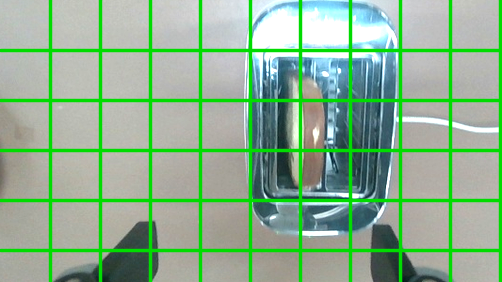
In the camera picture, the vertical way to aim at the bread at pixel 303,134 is up.
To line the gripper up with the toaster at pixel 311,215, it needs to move 34 millimeters to the right.
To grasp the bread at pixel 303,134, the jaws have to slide right.
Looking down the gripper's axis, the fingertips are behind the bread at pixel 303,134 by 160 millimeters.
